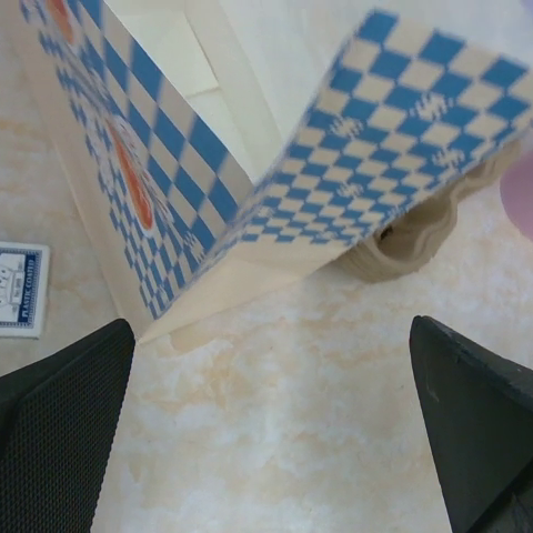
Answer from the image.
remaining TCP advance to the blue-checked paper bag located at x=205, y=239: 0.021 metres.
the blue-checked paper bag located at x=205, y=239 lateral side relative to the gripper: Left.
